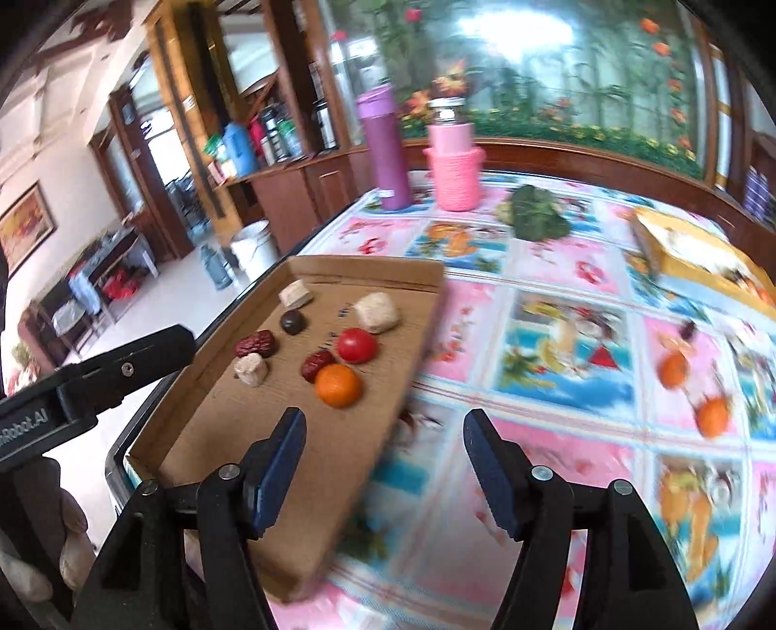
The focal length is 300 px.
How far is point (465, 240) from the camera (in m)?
0.376
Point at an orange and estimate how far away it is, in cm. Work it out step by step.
Pixel: (338, 385)
Edge pixels: (321, 369), (354, 401)
Span in the image = sqrt((354 - 321)**2 + (401 - 369)**2) = 46 px
Real span ~ 3.5 cm
Distance = focal length * real span / span in the image = 300 * 3.5 / 46 = 22.8 cm
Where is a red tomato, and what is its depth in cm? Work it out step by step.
Pixel: (357, 346)
Edge pixels: (337, 346), (378, 346)
Span in the image = 378 - 337 = 41 px
Real span ~ 3.4 cm
Distance = focal length * real span / span in the image = 300 * 3.4 / 41 = 24.9 cm
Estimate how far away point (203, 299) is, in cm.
204.3
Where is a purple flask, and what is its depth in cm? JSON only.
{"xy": [376, 105], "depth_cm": 36.5}
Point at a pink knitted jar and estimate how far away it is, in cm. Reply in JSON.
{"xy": [456, 173], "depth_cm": 39.8}
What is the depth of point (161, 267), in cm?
303.4
